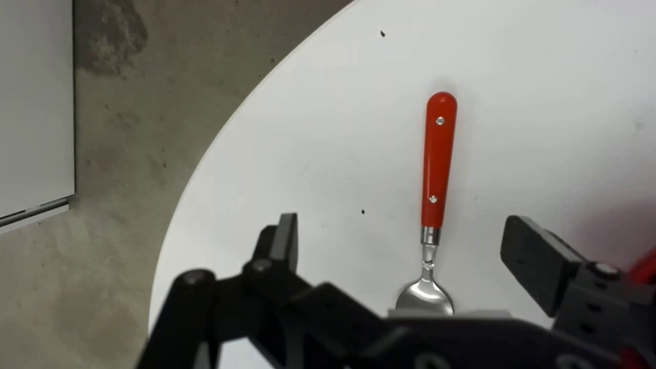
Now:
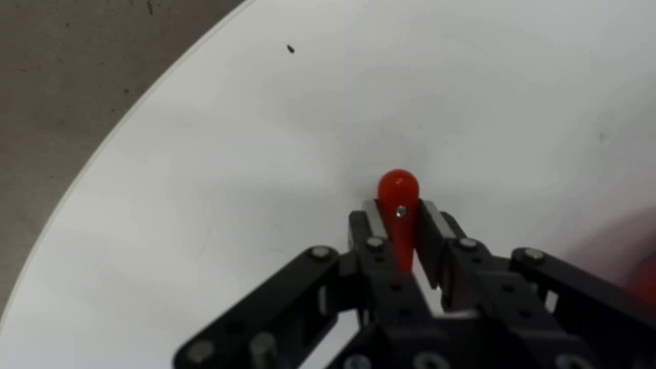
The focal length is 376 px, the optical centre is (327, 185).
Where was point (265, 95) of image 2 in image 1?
[360, 65]
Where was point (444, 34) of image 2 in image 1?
[502, 27]
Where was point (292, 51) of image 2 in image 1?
[383, 35]
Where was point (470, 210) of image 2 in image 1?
[507, 172]
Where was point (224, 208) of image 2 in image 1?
[322, 143]
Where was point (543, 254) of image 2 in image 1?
on the gripper
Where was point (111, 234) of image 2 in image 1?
[251, 151]
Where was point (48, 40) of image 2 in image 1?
[221, 14]
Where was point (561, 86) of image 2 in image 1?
[603, 76]
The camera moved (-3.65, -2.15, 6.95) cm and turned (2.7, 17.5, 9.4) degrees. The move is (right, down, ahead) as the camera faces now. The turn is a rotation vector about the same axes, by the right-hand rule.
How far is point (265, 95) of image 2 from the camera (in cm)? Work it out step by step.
In image 1: (360, 65)
Lens distortion: small
Without the rotation = (360, 65) rotated by (-2.7, -17.5, -9.4) degrees = (225, 87)
Parallax in x = 225 - 265 = -40 px
Pixels from centre = 225 - 327 = -102 px
Depth = (focal length × move right - pixels from centre × move ahead) / parallax = (376 × (-3.65) - (-102) × 6.95) / (-40) = (-1372.4 - (-708.9)) / (-40) = -663.5 / (-40) = 16.6 cm
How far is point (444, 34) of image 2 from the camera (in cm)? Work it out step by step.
In image 1: (502, 27)
Lens distortion: small
Without the rotation = (502, 27) rotated by (-2.7, -17.5, -9.4) degrees = (351, 44)
Parallax in x = 351 - 444 = -93 px
Pixels from centre = 351 - 327 = 24 px
Depth = (focal length × move right - pixels from centre × move ahead) / parallax = (376 × (-3.65) - 24 × 6.95) / (-93) = (-1372.4 - 166.8) / (-93) = -1539.2 / (-93) = 16.6 cm
